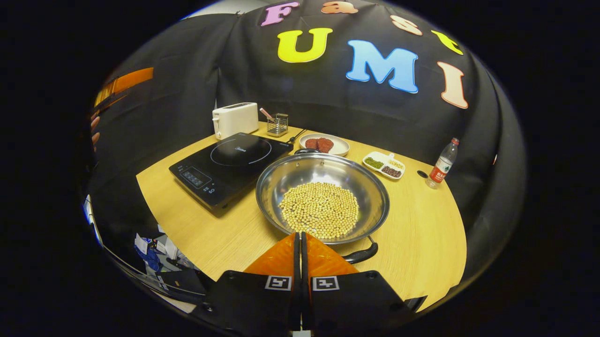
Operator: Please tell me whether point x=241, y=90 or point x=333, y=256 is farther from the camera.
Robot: Point x=241, y=90.
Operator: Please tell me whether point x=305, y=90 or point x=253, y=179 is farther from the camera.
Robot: Point x=305, y=90.
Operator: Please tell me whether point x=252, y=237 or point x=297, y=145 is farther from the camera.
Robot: Point x=297, y=145.
